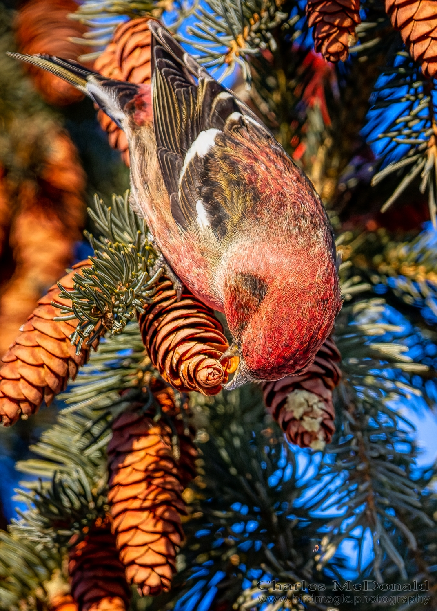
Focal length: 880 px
dist the spruce cone at (148, 495) to the red bird at (225, 206)	8.7 cm
point (183, 257) rearward offset from point (28, 370)	4.4 cm
camera range to the spruce cone at (148, 495)	22.5 cm
farther from lens, the red bird or point (127, 286)	the red bird
camera depth of point (393, 220)	30.0 cm
point (28, 370) to point (127, 286) straight line	3.2 cm
range point (393, 220) to point (183, 257)	8.3 cm
